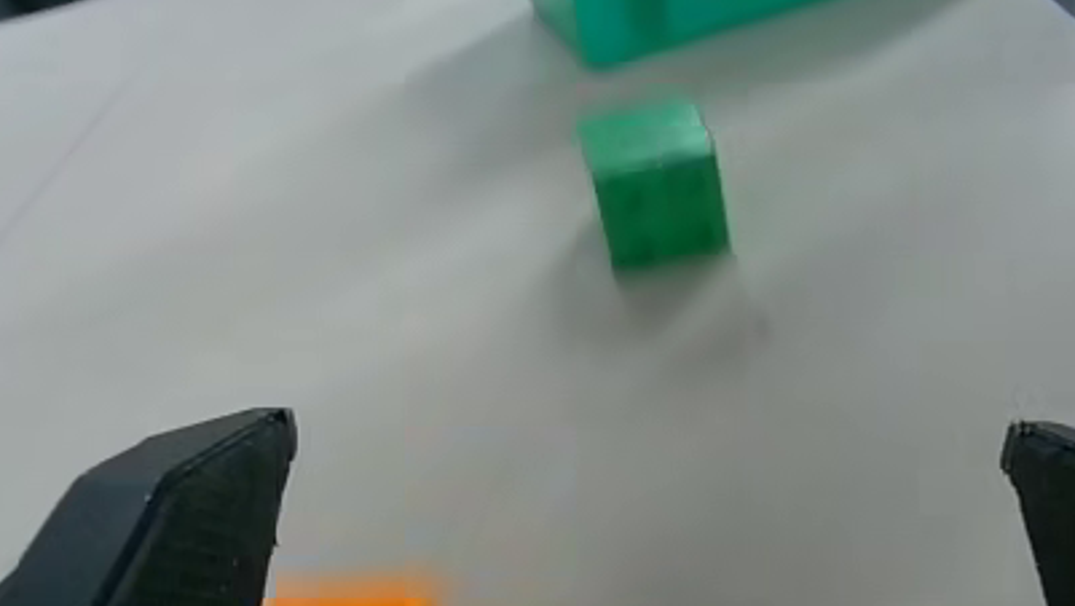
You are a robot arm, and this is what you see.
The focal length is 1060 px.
How long does the green block at (650, 156) measure from end to end?
A: 18 millimeters
B: 45 millimeters
C: 29 millimeters
D: 12 millimeters
-> B
Not the length, the width: how wide is the green block at (650, 156)?
A: 21 millimeters
B: 46 millimeters
C: 31 millimeters
-> C
how far away is the green block at (650, 156) from the camera in this shot
A: 153 millimeters
B: 863 millimeters
C: 273 millimeters
D: 485 millimeters
-> C
